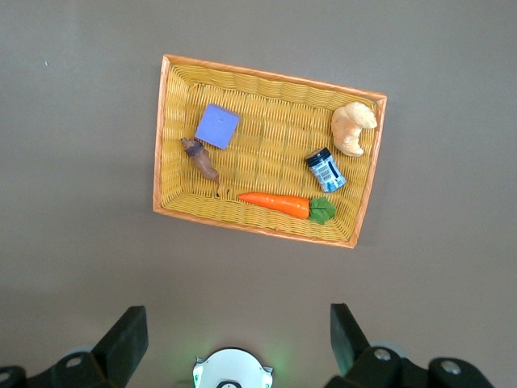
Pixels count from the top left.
**Question:** Report the purple cube's offset above or below the gripper's aim line in the end effector's frame.
**Answer:** up 137 millimeters

**Question:** Estimate how much forward motion is left before the fingertips come level with the purple cube.
**Answer:** 403 millimeters

**Question:** lateral offset of the purple cube from the gripper fingers?
**Answer:** left 59 millimeters

